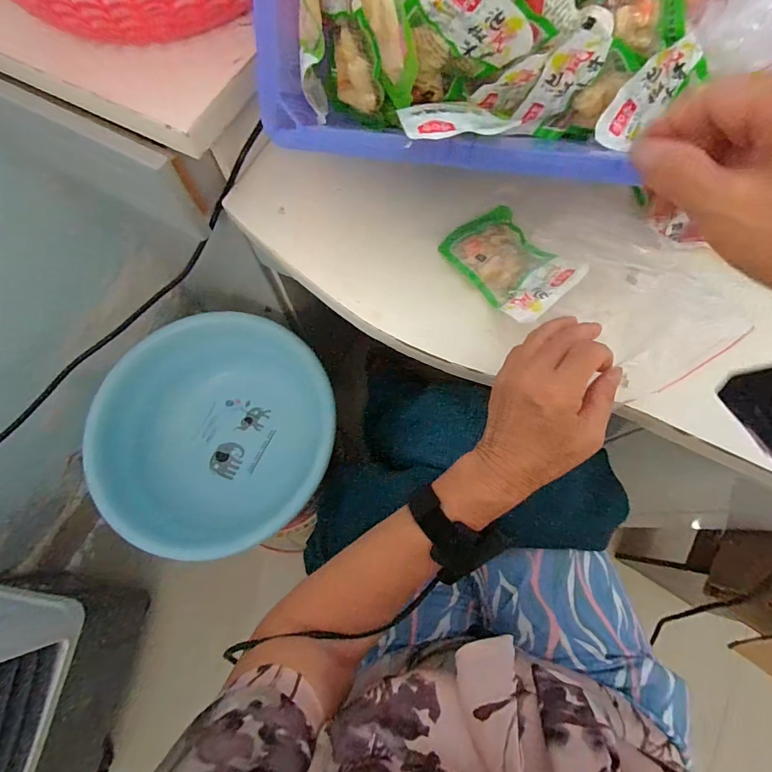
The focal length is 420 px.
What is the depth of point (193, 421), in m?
0.627
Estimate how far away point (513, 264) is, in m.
0.379
